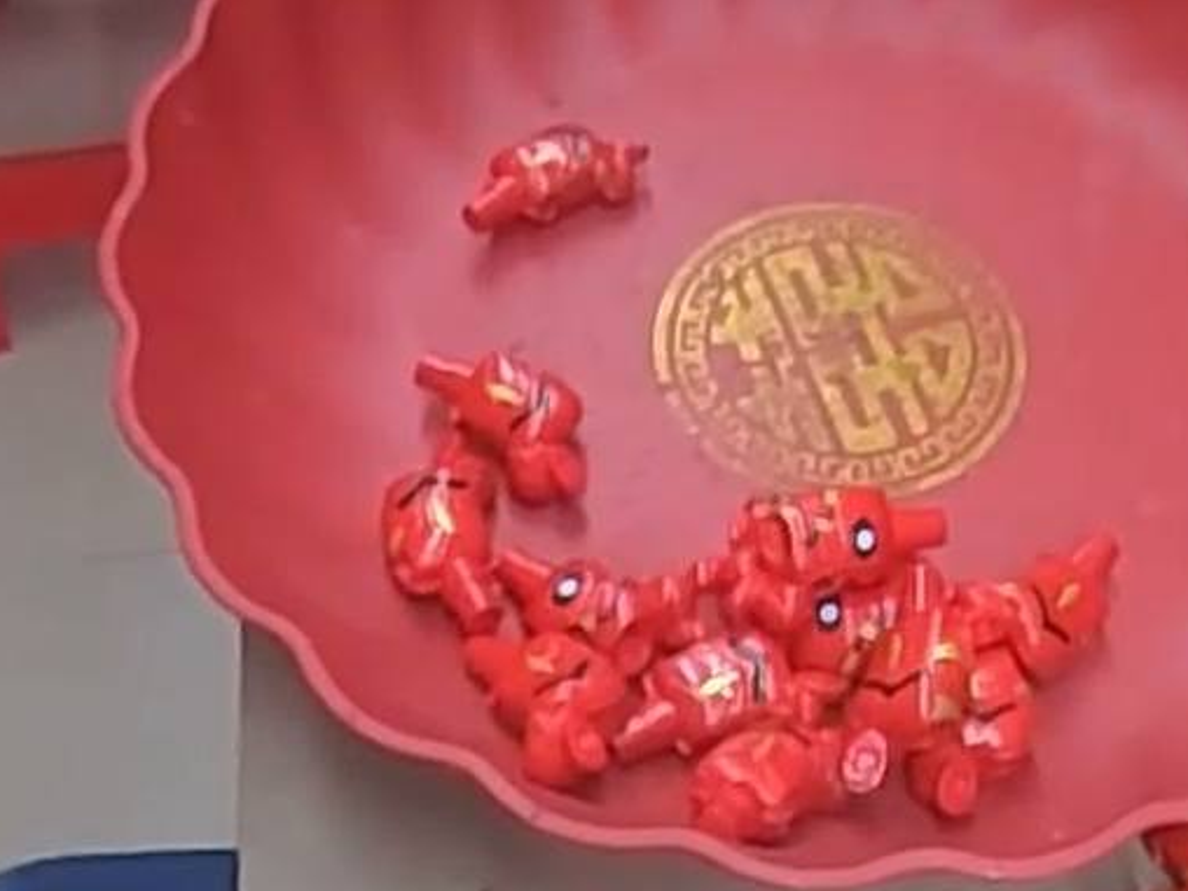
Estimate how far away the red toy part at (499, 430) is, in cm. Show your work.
Edges: (434, 357), (565, 502)
Actual span ≈ 3.6 cm
Apparent span = √((565 - 434)² + (502 - 357)²) = 195 px
Focal length ≈ 1780 px
Depth = focal length × actual span / apparent span = 1780 × 3.6 / 195 = 32.9 cm
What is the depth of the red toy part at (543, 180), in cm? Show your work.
Edges: (464, 205), (647, 156)
Actual span ≈ 3.8 cm
Apparent span = √((647 - 464)² + (205 - 156)²) = 189 px
Depth = focal length × actual span / apparent span = 1780 × 3.8 / 189 = 35.8 cm
